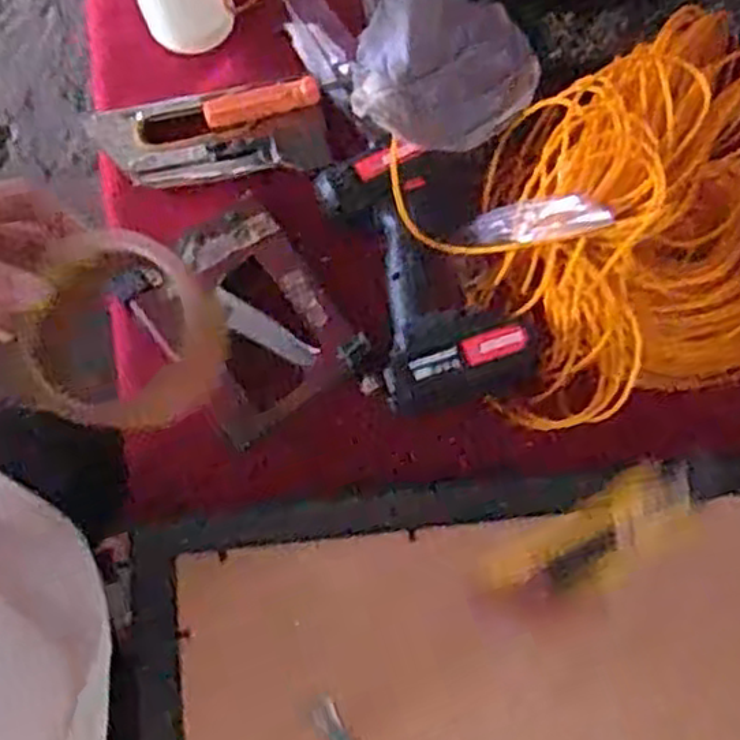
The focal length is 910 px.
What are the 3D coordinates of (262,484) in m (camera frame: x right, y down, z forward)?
(-0.076, 0.080, 0.651)

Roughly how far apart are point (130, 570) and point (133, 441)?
0.287 feet

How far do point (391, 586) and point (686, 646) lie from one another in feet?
0.672

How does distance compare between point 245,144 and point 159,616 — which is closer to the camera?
point 159,616

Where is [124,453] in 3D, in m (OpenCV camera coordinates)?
(-0.171, 0.059, 0.648)

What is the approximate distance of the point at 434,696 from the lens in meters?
0.633

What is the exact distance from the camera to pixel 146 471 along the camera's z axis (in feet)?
2.128

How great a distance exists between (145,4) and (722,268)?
45.9cm

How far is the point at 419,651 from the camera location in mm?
636

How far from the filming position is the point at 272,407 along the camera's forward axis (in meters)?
0.656

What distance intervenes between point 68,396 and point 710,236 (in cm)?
46.0

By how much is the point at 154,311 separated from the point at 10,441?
0.133 meters

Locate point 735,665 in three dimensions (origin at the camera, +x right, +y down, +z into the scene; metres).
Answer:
(0.246, 0.199, 0.612)

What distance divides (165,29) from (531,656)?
0.535m

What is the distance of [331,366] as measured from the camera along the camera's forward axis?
0.653m

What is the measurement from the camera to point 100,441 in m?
0.647

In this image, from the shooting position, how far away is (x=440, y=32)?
0.642 m

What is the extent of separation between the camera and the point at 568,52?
2.336 ft

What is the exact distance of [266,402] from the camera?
657mm
